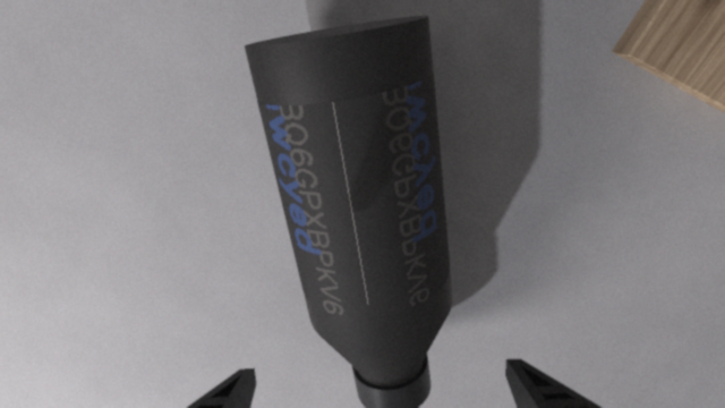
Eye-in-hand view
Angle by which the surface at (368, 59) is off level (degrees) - 21°
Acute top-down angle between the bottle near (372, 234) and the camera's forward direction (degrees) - 12°
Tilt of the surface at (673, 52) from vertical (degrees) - 90°
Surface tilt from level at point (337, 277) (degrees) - 21°
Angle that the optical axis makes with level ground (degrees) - 66°
